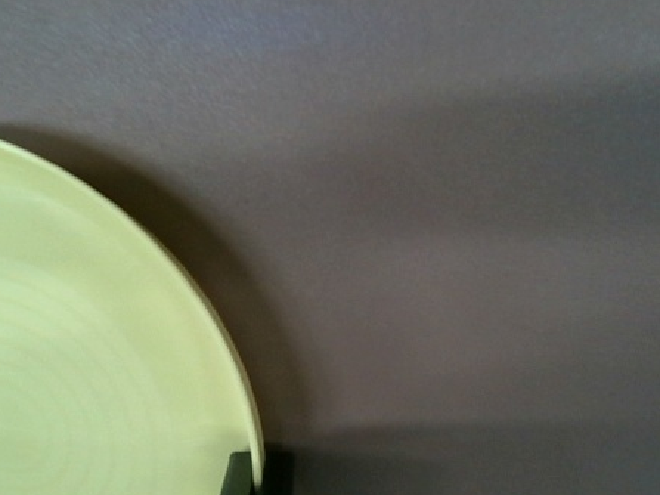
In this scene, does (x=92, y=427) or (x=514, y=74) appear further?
(x=92, y=427)

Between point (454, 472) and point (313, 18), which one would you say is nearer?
point (313, 18)

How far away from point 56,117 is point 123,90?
0.74 inches

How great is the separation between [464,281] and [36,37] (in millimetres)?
114

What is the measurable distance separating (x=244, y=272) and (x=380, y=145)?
4.4 centimetres

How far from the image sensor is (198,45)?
0.13 metres

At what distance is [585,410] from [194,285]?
0.319ft

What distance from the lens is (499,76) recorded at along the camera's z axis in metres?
0.12

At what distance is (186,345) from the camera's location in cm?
14.3

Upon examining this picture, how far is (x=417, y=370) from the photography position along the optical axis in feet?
0.46

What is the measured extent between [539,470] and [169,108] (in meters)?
0.12

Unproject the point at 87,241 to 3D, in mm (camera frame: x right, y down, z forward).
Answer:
(-60, -1, 139)

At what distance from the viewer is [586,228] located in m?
0.12

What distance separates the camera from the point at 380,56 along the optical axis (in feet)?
0.40

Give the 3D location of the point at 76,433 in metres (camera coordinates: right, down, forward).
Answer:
(-0.071, 0.052, 0.154)

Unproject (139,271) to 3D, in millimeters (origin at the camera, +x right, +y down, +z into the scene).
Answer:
(-47, 6, 139)

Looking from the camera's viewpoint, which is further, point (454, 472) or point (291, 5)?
point (454, 472)

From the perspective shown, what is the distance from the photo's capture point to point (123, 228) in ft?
0.43

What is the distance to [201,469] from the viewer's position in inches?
5.94

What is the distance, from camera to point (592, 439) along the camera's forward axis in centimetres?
13.7

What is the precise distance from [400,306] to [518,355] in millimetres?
30
